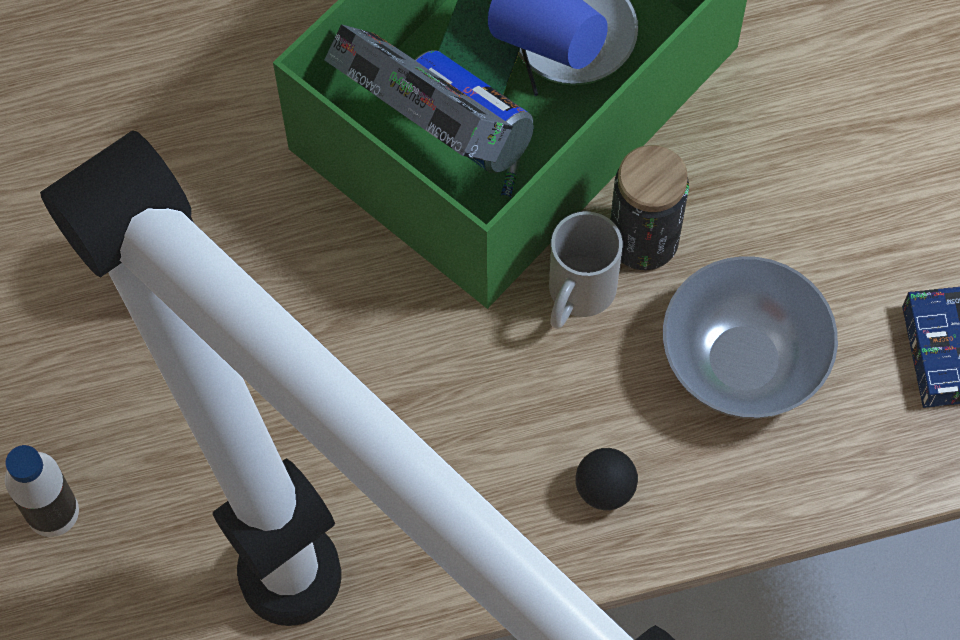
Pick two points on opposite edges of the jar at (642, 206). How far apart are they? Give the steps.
Actual size ~ 6.6 cm
Opposite edges: (612, 201), (683, 213)
Size in pixels = sqrt((683 - 612)**2 + (213 - 201)**2) = 72 px
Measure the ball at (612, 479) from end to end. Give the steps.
Actual size ~ 5.6 cm
Opposite edges: (575, 479), (637, 479)
Size in pixels = 637 - 575 = 62 px
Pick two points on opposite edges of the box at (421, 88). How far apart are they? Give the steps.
Actual size ~ 4.8 cm
Opposite edges: (404, 114), (432, 72)
Size in pixels = sqrt((432 - 404)**2 + (114 - 72)**2) = 50 px
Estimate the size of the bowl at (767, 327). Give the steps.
Actual size ~ 15.6 cm
Opposite edges: (675, 374), (825, 299)
Size in pixels = sqrt((825 - 675)**2 + (374 - 299)**2) = 168 px
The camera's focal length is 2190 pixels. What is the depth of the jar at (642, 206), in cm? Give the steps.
Depth = focal length * actual size / size in pixels = 2190 * 6.6 / 72 = 200.8 cm
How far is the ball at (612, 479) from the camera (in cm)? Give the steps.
Depth = focal length * actual size / size in pixels = 2190 * 5.6 / 62 = 197.8 cm
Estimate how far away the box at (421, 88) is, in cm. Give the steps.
Depth = focal length * actual size / size in pixels = 2190 * 4.8 / 50 = 210.2 cm
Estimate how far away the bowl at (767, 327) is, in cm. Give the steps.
Depth = focal length * actual size / size in pixels = 2190 * 15.6 / 168 = 203.4 cm
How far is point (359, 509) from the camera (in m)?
2.01
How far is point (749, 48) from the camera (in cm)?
219.9
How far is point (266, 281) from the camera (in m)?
2.10
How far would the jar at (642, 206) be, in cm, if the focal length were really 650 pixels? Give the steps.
Depth = focal length * actual size / size in pixels = 650 * 6.6 / 72 = 59.6 cm
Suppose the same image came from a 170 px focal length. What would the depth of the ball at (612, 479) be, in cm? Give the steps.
Depth = focal length * actual size / size in pixels = 170 * 5.6 / 62 = 15.4 cm
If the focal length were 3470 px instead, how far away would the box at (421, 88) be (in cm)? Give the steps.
Depth = focal length * actual size / size in pixels = 3470 * 4.8 / 50 = 333.1 cm
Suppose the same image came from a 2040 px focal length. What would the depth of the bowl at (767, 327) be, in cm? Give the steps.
Depth = focal length * actual size / size in pixels = 2040 * 15.6 / 168 = 189.4 cm
